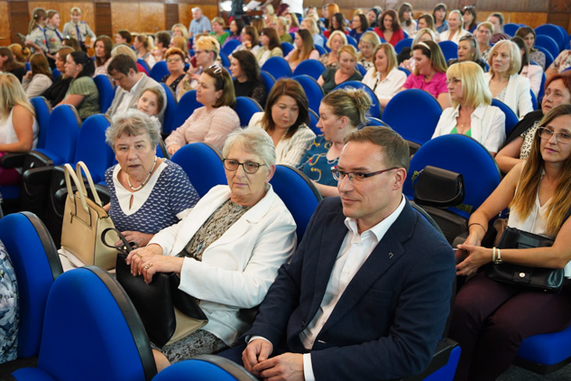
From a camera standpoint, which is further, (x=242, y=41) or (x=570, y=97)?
(x=242, y=41)

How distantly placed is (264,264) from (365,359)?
586 mm

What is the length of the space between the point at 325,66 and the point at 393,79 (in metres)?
1.16

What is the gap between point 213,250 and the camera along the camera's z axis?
1.92 meters

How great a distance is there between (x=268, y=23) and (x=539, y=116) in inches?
307

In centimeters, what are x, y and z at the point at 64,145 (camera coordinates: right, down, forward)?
(-169, -34, 378)

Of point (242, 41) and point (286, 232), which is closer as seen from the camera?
point (286, 232)

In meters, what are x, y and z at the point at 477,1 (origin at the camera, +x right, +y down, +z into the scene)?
(4.92, -4.85, 12.99)

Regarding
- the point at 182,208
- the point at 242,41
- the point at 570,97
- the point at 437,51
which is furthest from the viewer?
the point at 242,41

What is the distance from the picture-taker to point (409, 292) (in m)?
1.46

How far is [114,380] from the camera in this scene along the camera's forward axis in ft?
3.66

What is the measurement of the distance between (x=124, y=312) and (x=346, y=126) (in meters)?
1.97

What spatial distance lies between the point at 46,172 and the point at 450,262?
2947 mm

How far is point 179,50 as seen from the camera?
570cm

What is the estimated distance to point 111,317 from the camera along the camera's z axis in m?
1.14

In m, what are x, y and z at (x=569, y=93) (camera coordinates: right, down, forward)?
(1.62, -0.55, 2.90)

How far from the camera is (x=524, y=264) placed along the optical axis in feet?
6.64

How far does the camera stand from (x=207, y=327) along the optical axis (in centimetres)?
183

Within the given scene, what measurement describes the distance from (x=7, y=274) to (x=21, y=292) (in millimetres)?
75

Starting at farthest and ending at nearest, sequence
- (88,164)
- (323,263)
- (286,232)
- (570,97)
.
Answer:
(88,164)
(570,97)
(286,232)
(323,263)

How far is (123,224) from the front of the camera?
2.47 meters

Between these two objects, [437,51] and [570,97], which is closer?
[570,97]

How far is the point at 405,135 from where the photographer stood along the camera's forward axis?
4025 millimetres
